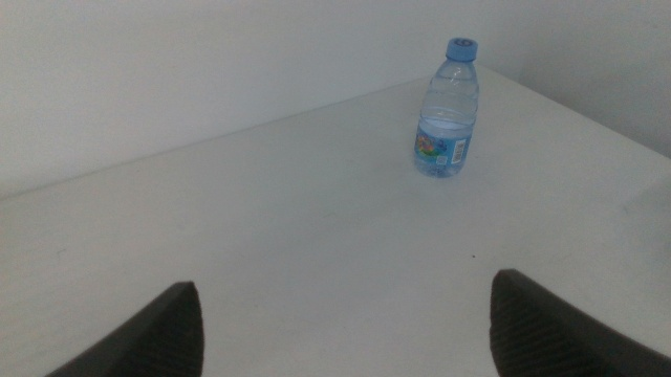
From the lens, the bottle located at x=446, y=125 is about 53.8cm away.
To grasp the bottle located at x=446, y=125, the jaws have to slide right.
